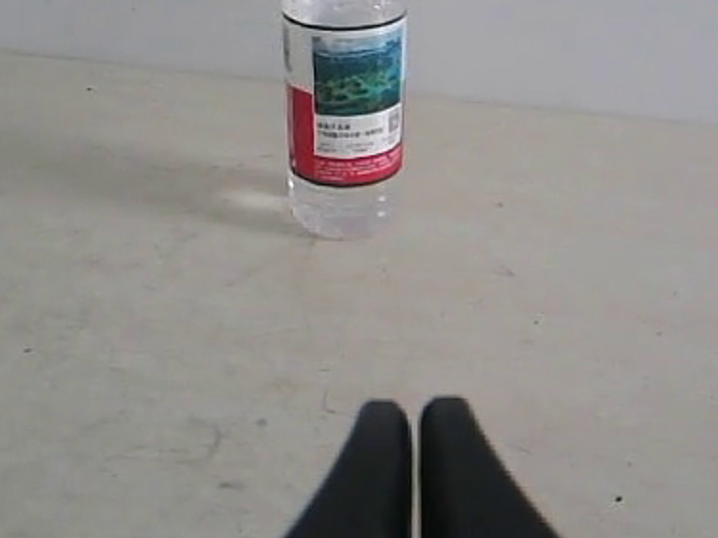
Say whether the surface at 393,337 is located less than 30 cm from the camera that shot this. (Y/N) N
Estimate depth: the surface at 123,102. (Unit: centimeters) 69.0 cm
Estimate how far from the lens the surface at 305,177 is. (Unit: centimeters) 51.3 cm
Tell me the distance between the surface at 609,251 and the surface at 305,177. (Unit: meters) 0.173 m
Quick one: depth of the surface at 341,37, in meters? 0.462 m
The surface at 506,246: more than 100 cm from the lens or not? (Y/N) N
